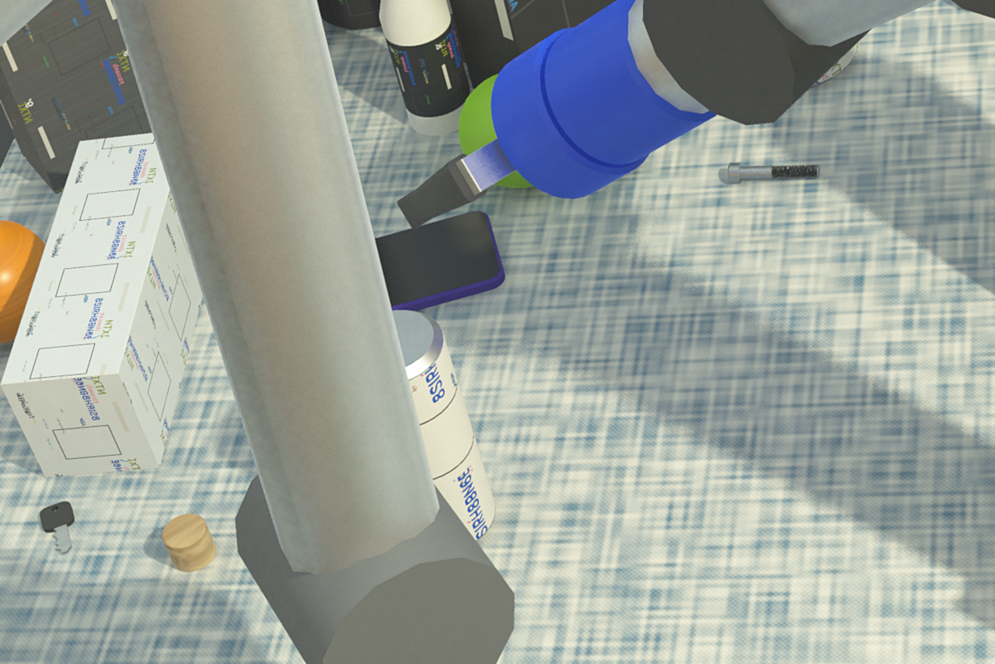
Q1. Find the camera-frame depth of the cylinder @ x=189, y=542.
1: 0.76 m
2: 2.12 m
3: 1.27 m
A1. 3: 1.27 m

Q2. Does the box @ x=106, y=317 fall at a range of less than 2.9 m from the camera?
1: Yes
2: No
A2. 1: Yes

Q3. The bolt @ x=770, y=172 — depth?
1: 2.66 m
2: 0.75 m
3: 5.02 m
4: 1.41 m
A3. 4: 1.41 m

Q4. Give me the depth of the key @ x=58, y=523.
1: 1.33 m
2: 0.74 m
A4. 1: 1.33 m

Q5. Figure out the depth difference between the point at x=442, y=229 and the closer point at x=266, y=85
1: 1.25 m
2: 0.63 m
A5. 2: 0.63 m

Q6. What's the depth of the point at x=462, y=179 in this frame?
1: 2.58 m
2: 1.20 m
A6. 2: 1.20 m

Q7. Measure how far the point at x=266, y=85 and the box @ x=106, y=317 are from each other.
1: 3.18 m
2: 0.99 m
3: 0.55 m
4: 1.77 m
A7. 3: 0.55 m

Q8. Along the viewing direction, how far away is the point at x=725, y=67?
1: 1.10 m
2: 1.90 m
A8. 1: 1.10 m

